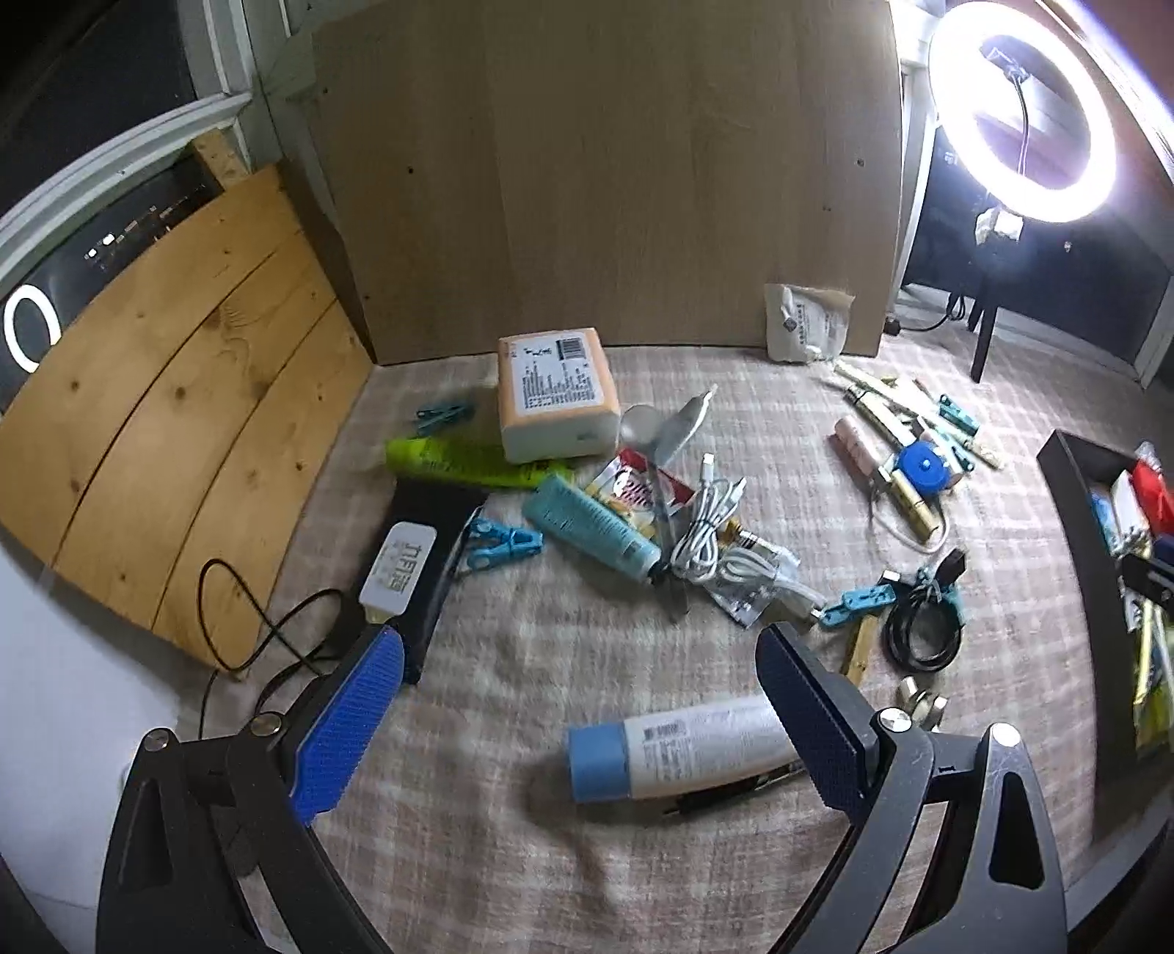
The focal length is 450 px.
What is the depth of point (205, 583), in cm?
23.8
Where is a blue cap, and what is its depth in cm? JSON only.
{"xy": [599, 763], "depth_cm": 19.4}
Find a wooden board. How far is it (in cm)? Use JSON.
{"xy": [602, 176], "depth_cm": 31.3}
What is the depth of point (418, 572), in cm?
28.4
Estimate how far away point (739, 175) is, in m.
0.297
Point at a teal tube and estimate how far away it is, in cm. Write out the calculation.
Location: (594, 528)
Edges: (579, 552), (608, 509)
Size in pixels = √((608 − 579)² + (552 − 509)²) = 52 px
Actual size ≈ 3.3 cm
Depth = focal length × actual size ÷ size in pixels = 450 × 3.3 ÷ 52 = 28.6 cm
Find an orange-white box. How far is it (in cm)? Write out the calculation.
Location: (554, 392)
Edges: (498, 398), (616, 391)
Size in pixels = √((616 − 498)² + (398 − 391)²) = 118 px
Actual size ≈ 8.5 cm
Depth = focal length × actual size ÷ size in pixels = 450 × 8.5 ÷ 118 = 32.4 cm
